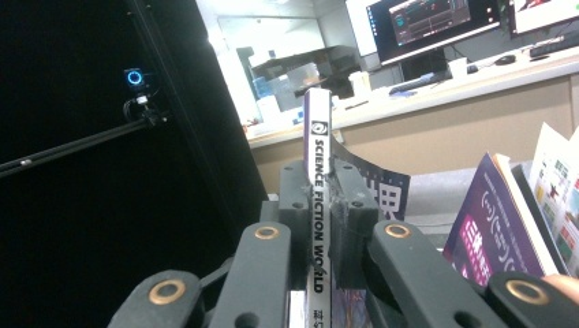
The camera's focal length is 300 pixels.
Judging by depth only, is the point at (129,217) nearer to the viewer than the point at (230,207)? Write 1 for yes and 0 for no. 1
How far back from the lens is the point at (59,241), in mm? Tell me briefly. Depth: 1089 mm.
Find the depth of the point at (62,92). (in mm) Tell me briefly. Estimated at 1160 mm.
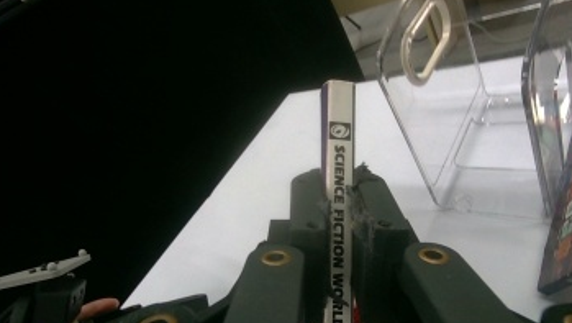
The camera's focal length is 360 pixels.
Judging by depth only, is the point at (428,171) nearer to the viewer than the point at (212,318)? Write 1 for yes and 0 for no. 0
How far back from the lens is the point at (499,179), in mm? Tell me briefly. Depth: 272 mm.
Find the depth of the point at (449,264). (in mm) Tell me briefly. Estimated at 63 mm.
